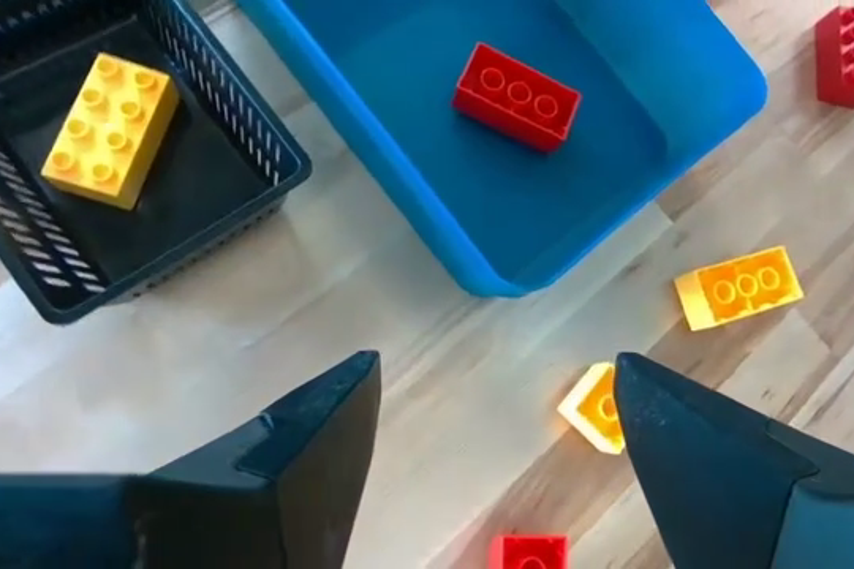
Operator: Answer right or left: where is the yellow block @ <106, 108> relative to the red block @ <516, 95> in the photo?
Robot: left
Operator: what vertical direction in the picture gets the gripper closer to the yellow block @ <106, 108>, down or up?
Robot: up
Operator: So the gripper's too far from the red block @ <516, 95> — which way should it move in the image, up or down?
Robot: up
